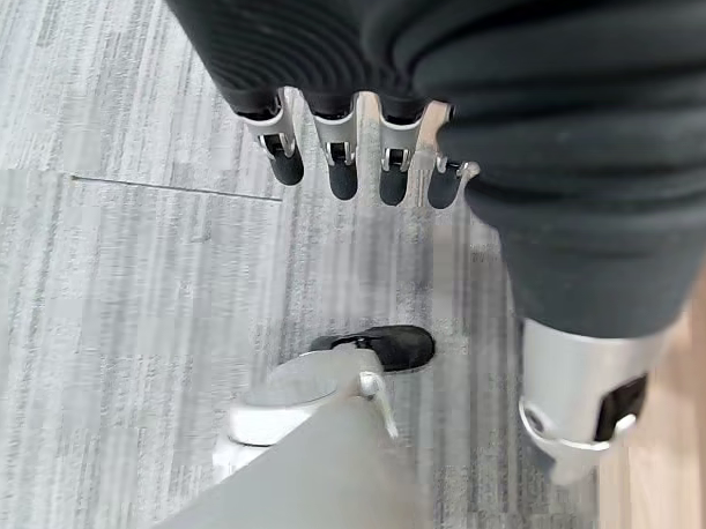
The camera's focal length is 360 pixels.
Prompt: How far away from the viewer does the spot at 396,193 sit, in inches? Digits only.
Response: 7.7

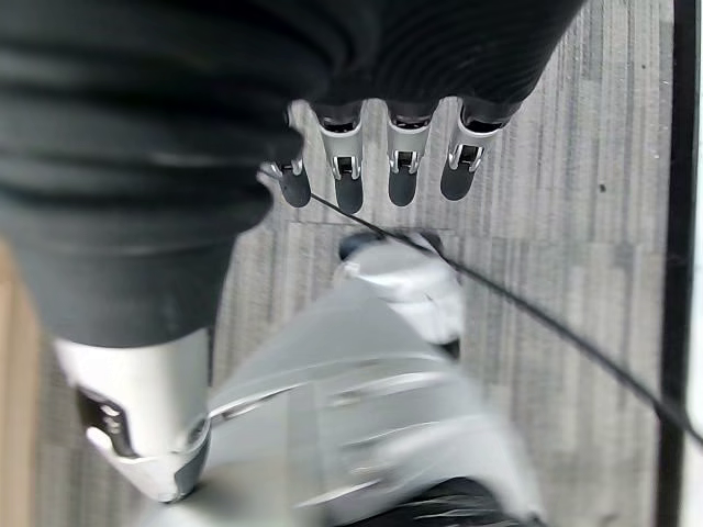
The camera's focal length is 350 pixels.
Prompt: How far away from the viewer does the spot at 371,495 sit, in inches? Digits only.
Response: 5.5

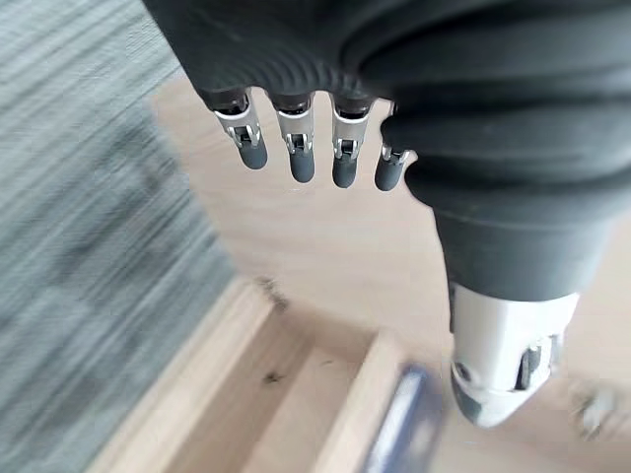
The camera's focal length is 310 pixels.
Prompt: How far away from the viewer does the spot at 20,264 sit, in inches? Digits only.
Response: 18.9

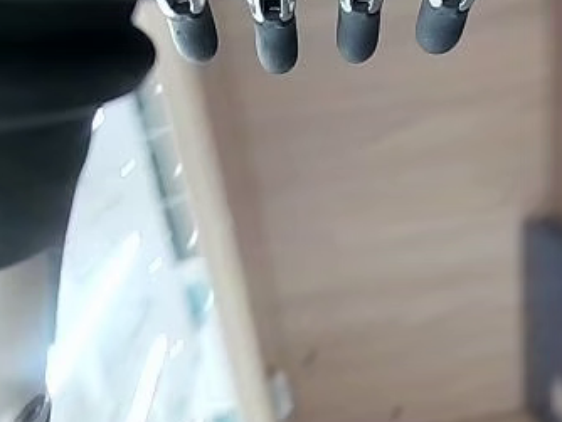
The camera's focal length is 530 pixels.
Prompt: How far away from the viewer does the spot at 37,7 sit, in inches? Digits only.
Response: 2.1

